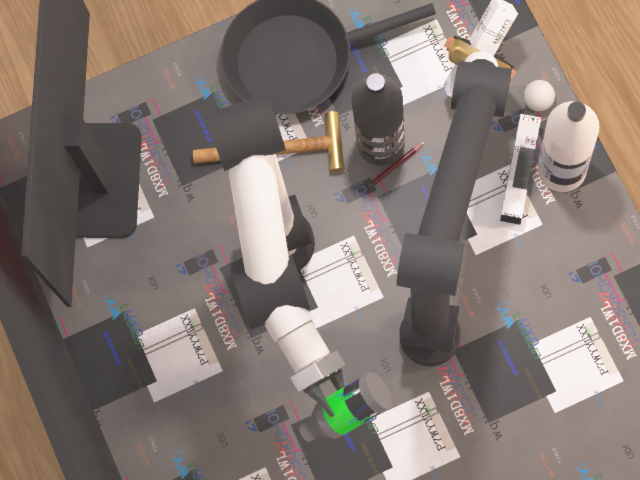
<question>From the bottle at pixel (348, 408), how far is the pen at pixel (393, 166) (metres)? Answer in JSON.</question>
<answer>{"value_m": 0.61}</answer>
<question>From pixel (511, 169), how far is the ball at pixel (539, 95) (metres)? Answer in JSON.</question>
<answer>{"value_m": 0.15}</answer>
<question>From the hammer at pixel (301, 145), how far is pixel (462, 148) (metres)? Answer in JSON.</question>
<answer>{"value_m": 0.50}</answer>
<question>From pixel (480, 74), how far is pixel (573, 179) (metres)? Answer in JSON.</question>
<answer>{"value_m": 0.33}</answer>
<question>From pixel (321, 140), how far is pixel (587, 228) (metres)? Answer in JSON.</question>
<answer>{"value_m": 0.51}</answer>
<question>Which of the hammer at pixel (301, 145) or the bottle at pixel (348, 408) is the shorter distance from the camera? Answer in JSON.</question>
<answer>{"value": "bottle"}</answer>
